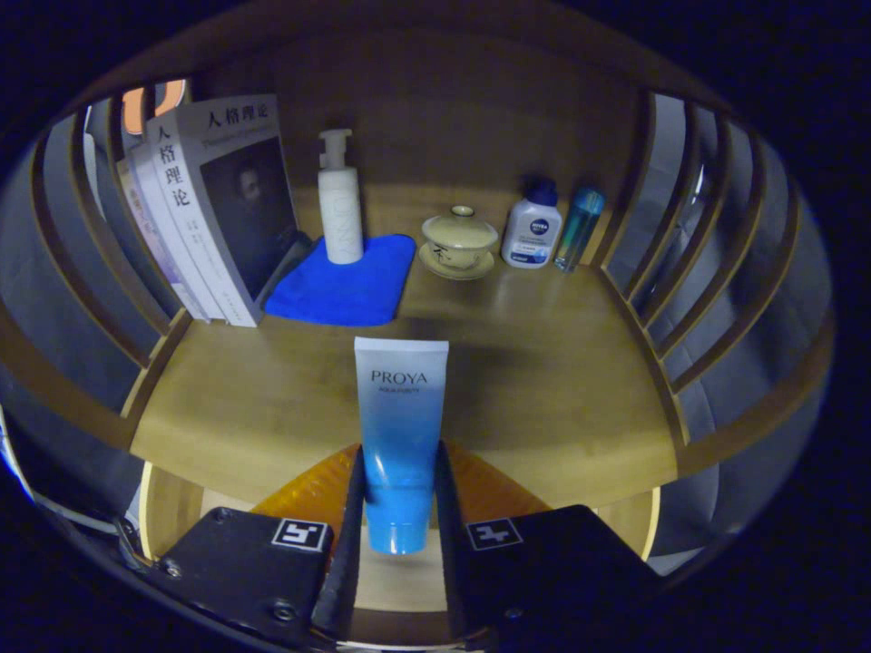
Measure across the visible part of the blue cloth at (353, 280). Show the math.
Real size ≈ 13.2 cm
Edge pixels: (282, 280), (405, 280)
Size in the image = 405 − 282 = 123 px
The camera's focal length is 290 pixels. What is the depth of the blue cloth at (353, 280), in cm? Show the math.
Depth = focal length × real size ÷ size in the image = 290 × 13.2 ÷ 123 = 31.1 cm
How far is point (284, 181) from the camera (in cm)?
28.4
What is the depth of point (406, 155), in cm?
26.6
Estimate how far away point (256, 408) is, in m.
0.213
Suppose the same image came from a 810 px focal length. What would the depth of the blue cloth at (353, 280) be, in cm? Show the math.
Depth = focal length × real size ÷ size in the image = 810 × 13.2 ÷ 123 = 86.9 cm
